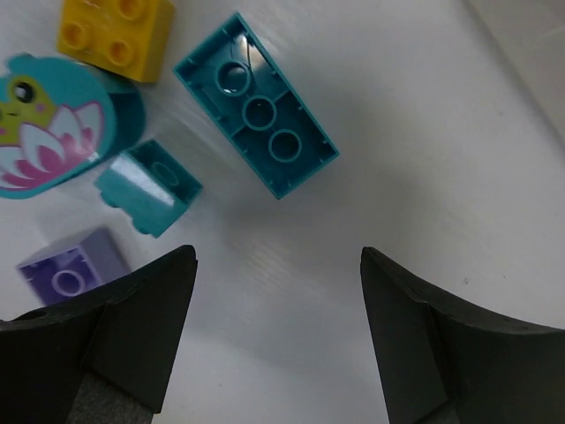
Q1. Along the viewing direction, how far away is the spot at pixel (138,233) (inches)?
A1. 6.6 inches.

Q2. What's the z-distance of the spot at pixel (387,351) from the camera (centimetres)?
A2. It's roughly 10.8 centimetres from the lens.

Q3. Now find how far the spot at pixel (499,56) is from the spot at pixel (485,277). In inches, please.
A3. Around 4.3 inches, point to point.

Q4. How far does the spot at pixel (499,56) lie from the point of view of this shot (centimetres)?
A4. Depth: 14.6 centimetres.

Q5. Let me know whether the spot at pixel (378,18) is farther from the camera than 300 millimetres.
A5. No

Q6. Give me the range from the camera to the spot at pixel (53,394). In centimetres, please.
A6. I'd estimate 6.4 centimetres.

